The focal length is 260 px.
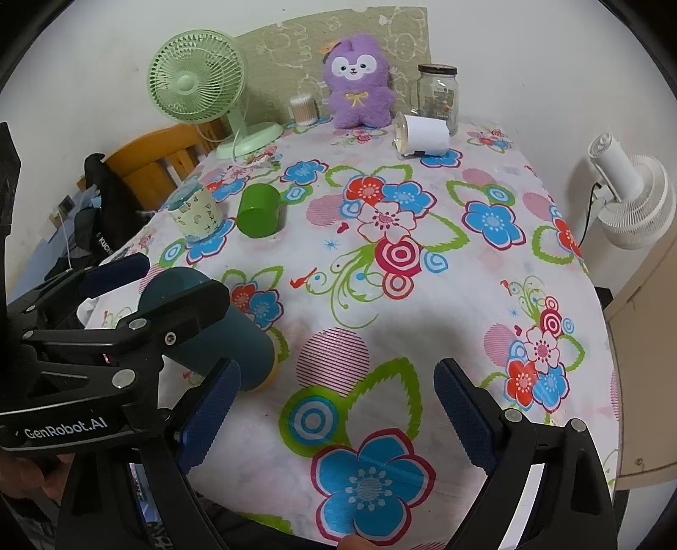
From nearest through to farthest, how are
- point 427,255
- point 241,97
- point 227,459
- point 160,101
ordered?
point 227,459
point 427,255
point 160,101
point 241,97

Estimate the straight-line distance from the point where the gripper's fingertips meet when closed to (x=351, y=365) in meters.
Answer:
0.072

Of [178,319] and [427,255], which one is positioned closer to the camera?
[178,319]

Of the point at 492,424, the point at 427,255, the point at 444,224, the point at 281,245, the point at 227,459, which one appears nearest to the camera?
the point at 492,424

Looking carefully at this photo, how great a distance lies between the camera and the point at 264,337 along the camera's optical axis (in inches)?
7.37

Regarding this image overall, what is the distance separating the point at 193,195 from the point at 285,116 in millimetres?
433

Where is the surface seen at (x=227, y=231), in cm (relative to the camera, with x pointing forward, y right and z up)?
(33.0, -15.0, 8.0)

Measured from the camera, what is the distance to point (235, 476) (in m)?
0.154

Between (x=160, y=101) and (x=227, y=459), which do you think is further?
(x=160, y=101)

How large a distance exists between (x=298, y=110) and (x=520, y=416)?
64.7 centimetres

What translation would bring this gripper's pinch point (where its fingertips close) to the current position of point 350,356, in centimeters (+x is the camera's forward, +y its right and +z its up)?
(7.2, 1.0, -1.6)

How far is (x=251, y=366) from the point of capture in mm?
170

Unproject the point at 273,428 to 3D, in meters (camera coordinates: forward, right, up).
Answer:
(0.175, -0.048, -0.107)

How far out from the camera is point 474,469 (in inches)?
5.15

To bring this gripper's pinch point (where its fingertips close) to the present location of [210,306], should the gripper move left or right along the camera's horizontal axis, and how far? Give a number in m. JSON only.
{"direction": "left", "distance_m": 0.055}

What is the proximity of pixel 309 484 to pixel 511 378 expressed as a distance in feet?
0.562

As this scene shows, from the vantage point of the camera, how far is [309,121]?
1.717 feet

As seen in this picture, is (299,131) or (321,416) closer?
(321,416)

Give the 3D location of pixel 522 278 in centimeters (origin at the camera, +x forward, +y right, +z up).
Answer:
(20.9, 18.3, 1.1)

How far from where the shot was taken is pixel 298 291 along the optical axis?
24.7 cm

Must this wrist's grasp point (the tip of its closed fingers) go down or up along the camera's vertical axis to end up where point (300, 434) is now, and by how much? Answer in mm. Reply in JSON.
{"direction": "down", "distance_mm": 71}

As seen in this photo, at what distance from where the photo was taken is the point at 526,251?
8.87 inches

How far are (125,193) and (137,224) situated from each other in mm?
143

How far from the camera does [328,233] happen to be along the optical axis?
28.6cm

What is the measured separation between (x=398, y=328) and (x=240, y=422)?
0.496 ft

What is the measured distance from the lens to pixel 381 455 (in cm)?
15.3

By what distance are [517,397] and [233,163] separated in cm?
59.6
